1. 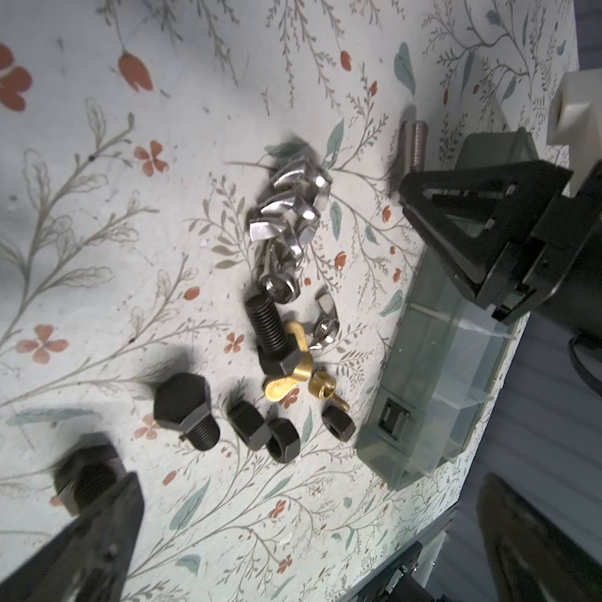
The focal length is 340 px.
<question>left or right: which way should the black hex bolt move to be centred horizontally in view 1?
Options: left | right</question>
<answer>right</answer>
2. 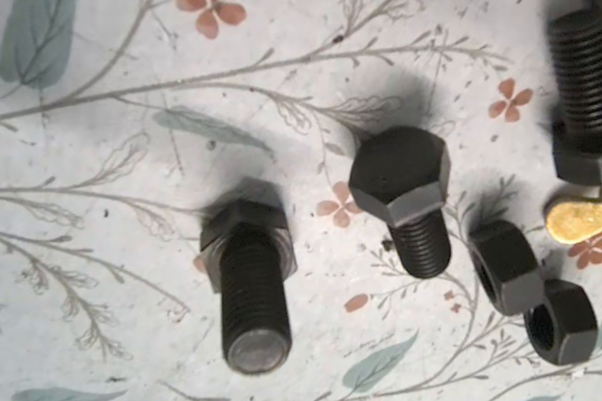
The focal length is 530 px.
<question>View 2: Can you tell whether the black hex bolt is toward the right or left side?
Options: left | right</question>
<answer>right</answer>
